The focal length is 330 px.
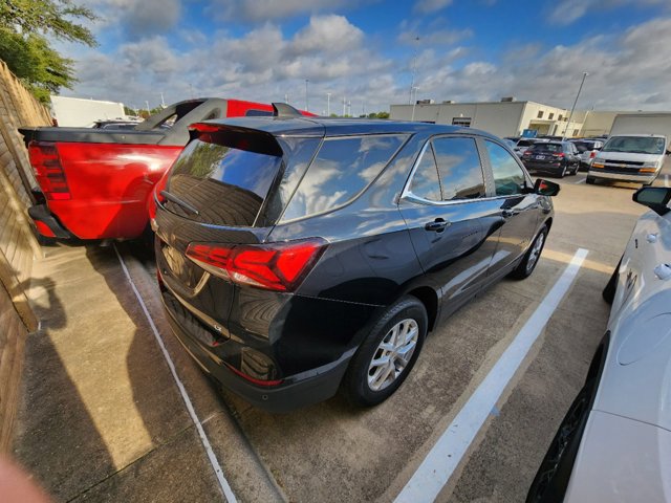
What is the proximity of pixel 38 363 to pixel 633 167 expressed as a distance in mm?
16112

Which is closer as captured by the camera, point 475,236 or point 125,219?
point 475,236

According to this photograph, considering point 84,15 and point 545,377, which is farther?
point 84,15

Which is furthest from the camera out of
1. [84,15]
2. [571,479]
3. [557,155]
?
[84,15]

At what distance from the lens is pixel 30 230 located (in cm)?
405

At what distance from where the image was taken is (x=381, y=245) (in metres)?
1.71

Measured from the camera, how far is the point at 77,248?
430 cm

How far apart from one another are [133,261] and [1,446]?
2655 mm

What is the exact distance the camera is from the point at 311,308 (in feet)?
4.90

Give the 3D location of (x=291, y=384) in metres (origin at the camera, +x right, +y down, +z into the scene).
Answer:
(-0.21, 0.64, 1.57)

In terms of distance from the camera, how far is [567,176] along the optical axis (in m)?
15.4

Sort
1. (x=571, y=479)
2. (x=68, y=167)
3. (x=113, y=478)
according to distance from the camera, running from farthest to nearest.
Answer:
(x=68, y=167) → (x=113, y=478) → (x=571, y=479)

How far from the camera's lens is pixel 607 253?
5.26 metres

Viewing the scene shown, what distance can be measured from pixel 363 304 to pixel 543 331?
2.32 m

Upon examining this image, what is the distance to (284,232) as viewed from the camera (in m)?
1.43

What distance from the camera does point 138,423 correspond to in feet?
6.42

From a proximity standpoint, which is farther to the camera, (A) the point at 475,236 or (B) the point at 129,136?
(B) the point at 129,136

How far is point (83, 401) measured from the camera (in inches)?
82.2

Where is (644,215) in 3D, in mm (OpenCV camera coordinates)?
(3100, -363, 3268)

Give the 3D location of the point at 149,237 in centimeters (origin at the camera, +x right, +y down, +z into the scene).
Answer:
(-217, -17, 380)

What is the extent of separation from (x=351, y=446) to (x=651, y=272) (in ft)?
6.76

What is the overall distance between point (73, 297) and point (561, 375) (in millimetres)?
4392

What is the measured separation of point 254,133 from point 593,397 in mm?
1942
